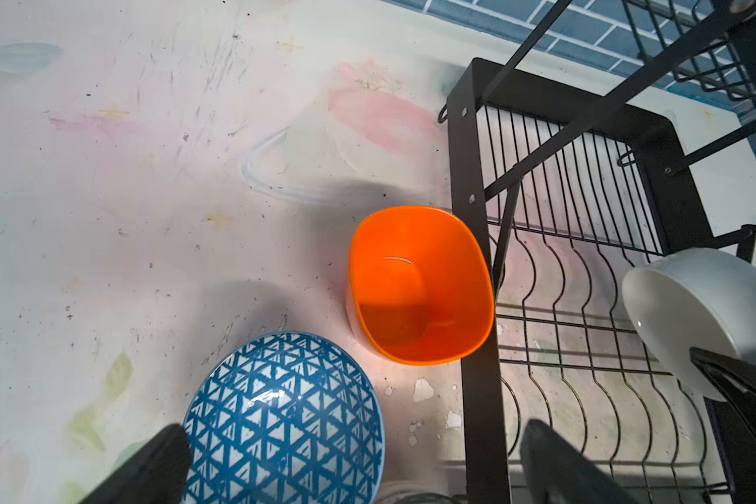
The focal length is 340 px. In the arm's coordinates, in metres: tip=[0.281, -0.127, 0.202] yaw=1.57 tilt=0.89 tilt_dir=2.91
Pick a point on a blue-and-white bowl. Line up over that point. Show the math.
Blue-and-white bowl: at (284, 423)
Going straight down, the gripper lands at: (287, 400)
Offset right in the image ≈ -0.001 m
Offset up in the image ≈ -0.014 m
Image right, in the arm's axes = (cos(yaw), sin(yaw)) = (cos(1.57), sin(1.57)) = (0.001, 1.000)
Image up, in the arm's axes = (-sin(yaw), cos(yaw)) = (-1.000, 0.001)
Move = offset right * image right + offset up * image up = -0.001 * (0.001, 1.000) + (-0.014) * (-1.000, 0.001) = (0.014, -0.001) m
Goal = tip + move = (0.281, -0.127) + (0.014, -0.001) = (0.295, -0.128) m
Distance to move = sqrt(0.014^2 + (-0.001)^2) = 0.014 m
Lined up before the move (within 0.02 m)? 0.014 < 0.02, so yes
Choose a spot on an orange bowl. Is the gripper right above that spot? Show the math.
Orange bowl: at (420, 287)
Going straight down, the gripper lands at: (287, 400)
Offset right in the image ≈ 0.124 m
Offset up in the image ≈ 0.091 m
Image right, in the arm's axes = (cos(yaw), sin(yaw)) = (cos(1.57), sin(1.57)) = (0.001, 1.000)
Image up, in the arm's axes = (-sin(yaw), cos(yaw)) = (-1.000, 0.001)
Move = offset right * image right + offset up * image up = 0.124 * (0.001, 1.000) + 0.091 * (-1.000, 0.001) = (-0.091, 0.124) m
Goal = tip + move = (0.281, -0.127) + (-0.091, 0.124) = (0.190, -0.003) m
Distance to move = sqrt((-0.091)^2 + 0.124^2) = 0.154 m
Lined up (within 0.02 m)? 0.154 >= 0.02, so no
